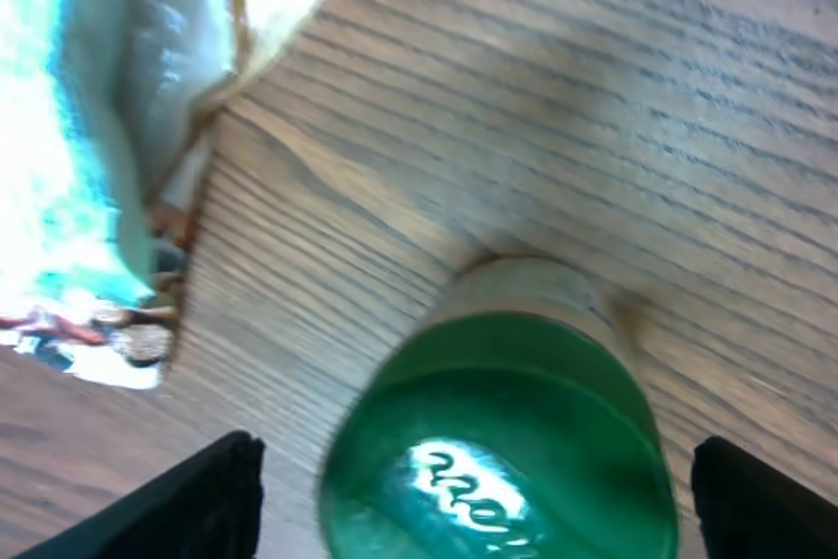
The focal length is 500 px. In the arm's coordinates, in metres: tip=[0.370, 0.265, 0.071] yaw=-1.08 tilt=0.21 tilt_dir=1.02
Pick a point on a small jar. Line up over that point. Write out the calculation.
Small jar: pixel (495, 451)
Going straight down, the gripper lands at: (489, 461)
Gap right in the image ~ 0.003 m
Gap up in the image ~ 0.011 m
Image right, in the arm's axes = (cos(yaw), sin(yaw)) = (cos(-1.08), sin(-1.08)) = (0.471, -0.882)
Image up, in the arm's axes = (-sin(yaw), cos(yaw)) = (0.882, 0.471)
Move = gap right * image right + gap up * image up = 0.003 * (0.471, -0.882) + 0.011 * (0.882, 0.471) = (0.011, 0.003) m
Target = tip + move = (0.370, 0.265) + (0.011, 0.003) = (0.381, 0.268) m
Length of the move = sqrt(0.011**2 + 0.003**2) = 0.011 m
Lined up already (within 0.02 m)? 0.011 < 0.02, so yes
